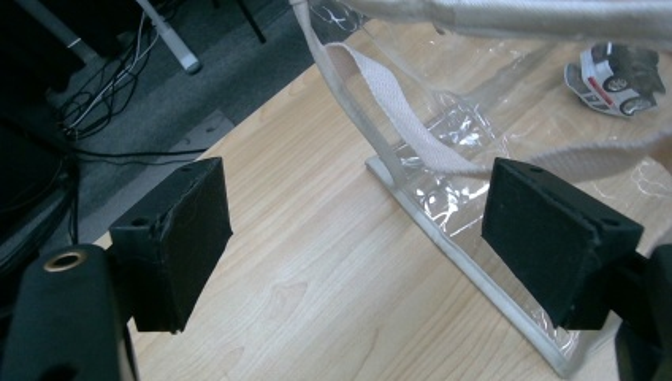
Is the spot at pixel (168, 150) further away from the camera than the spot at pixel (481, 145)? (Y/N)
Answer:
Y
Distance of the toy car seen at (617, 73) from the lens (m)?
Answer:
~0.247 meters
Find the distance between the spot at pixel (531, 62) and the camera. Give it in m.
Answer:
~0.310 meters
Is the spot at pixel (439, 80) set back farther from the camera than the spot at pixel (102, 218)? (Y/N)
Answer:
N
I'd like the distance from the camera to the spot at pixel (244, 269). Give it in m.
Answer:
~0.288 meters
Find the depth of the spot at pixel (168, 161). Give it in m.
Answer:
~1.256 meters
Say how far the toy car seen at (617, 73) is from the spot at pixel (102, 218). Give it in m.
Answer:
~1.420 meters
